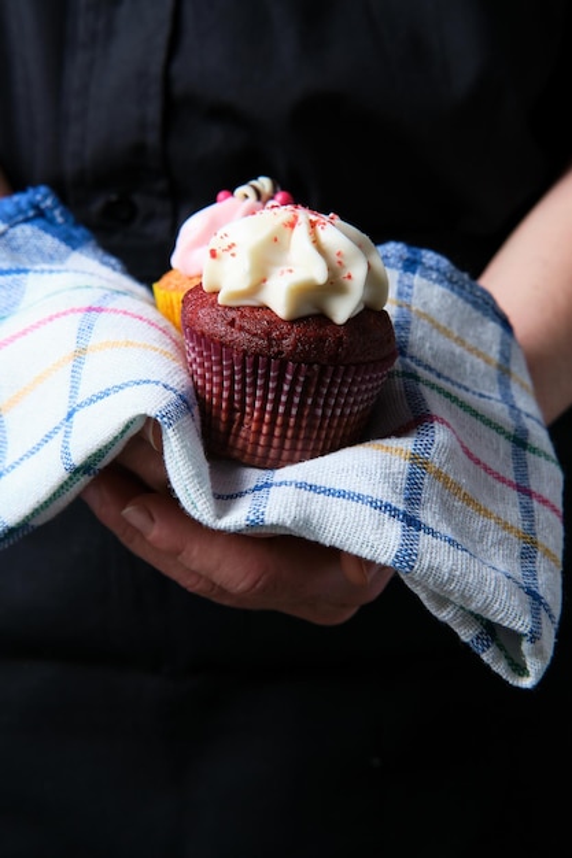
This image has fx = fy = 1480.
<question>Give me the width of the cupcake at x=286, y=335, please. (Unit: metres) Number only.</question>
<answer>0.068</answer>
<question>how long is the thing, the white chocolate decoration
(Unit: metres) Number only.</question>
<answer>0.056</answer>
